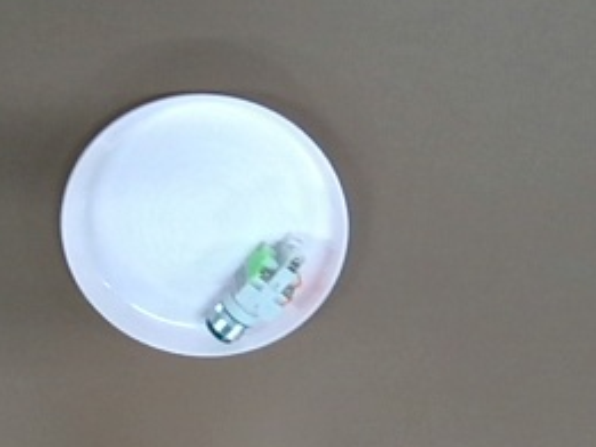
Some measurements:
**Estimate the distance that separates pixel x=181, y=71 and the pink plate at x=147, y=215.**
3.8 in

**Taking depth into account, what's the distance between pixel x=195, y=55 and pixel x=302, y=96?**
2.8 in

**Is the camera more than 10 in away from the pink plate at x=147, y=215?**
Yes

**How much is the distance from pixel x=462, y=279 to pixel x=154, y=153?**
8.9 in

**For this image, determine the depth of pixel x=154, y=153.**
22.0 in

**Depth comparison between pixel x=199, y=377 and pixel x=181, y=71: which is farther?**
Pixel x=199, y=377

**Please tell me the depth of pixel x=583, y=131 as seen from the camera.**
22.7 in

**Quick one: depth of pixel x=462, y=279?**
24.2 in

